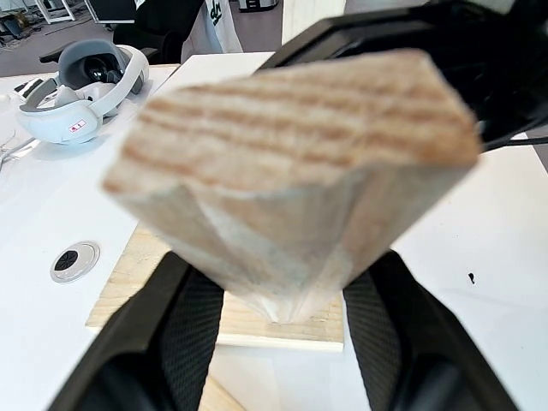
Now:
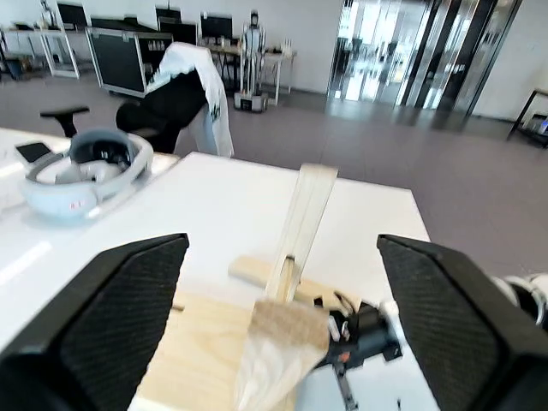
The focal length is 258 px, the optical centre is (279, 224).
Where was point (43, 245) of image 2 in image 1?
[57, 175]
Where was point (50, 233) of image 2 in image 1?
[63, 163]
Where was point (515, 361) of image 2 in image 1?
on the gripper
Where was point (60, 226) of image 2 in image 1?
[70, 155]
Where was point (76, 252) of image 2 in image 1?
[90, 176]
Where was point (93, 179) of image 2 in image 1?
[89, 99]
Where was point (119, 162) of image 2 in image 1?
[114, 78]
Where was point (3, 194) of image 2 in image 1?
[13, 136]
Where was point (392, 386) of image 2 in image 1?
[465, 267]
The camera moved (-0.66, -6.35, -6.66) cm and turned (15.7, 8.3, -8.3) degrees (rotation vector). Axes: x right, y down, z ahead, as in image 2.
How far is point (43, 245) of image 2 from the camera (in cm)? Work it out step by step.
In image 1: (57, 175)
Lens distortion: small
Corrected for the turn = (57, 175) rotated by (-15.7, -8.3, 8.3) degrees = (-2, 206)
Disparity in x = -2 - 43 = -45 px
Pixels from centre = -2 - 279 = -281 px
Depth = (focal length * move right - pixels from centre * move ahead) / disparity = (258 * (-0.66) - (-281) * (-6.66)) / (-45) = (-170.28 - 1871.46) / (-45) = -2041.74 / (-45) = 45.4 cm
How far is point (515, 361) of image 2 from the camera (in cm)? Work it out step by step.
In image 1: it moves with the camera, so can't triangulate
Depth: about 4.1 cm
